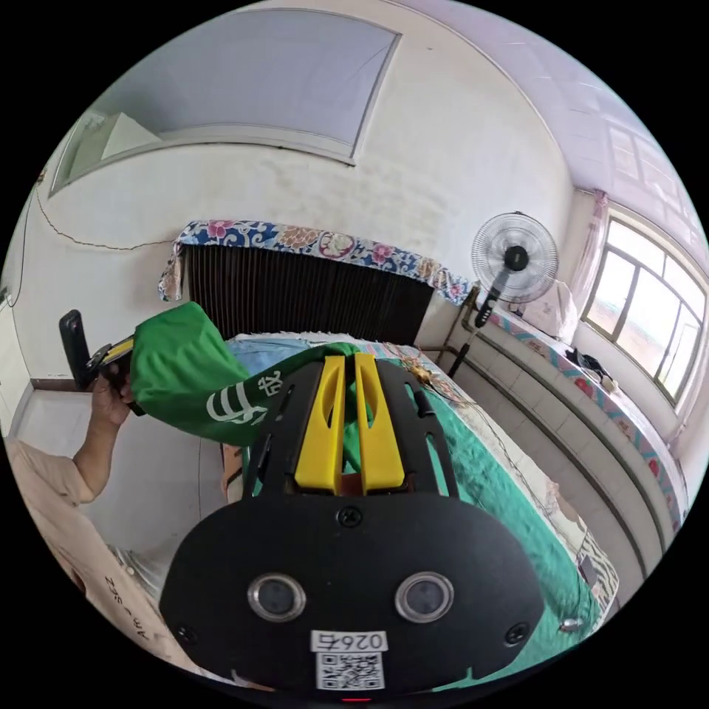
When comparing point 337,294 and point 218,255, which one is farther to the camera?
point 337,294

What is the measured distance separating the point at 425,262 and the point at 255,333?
1.061 m

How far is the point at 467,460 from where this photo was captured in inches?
25.47

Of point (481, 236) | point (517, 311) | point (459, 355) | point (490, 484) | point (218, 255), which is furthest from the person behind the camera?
point (517, 311)

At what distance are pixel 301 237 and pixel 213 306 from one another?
531 mm

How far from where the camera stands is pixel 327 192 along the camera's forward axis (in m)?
0.850

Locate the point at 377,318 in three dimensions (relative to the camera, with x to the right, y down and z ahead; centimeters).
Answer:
(14.0, -24.6, 125.5)

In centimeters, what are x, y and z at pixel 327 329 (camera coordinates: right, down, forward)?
(-15.6, -16.4, 116.4)

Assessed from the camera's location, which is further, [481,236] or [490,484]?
[481,236]

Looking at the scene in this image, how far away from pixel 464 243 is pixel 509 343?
32.78 inches

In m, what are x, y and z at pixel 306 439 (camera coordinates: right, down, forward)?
(-0.018, 0.030, 0.071)

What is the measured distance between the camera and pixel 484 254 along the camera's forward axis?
3.140 ft

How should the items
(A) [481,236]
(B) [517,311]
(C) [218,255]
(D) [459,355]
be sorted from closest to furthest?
(C) [218,255], (A) [481,236], (D) [459,355], (B) [517,311]

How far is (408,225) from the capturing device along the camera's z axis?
1100 mm

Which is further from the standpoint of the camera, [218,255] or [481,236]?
[481,236]

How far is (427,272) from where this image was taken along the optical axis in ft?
3.898

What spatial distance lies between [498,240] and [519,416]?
1.232 m

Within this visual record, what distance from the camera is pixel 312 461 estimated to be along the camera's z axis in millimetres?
65

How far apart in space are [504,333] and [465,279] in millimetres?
515

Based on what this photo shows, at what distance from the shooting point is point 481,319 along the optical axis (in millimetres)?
1225

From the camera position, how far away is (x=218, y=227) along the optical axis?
2.198 feet

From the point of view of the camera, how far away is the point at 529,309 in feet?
6.075

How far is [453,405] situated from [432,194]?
1.265 metres
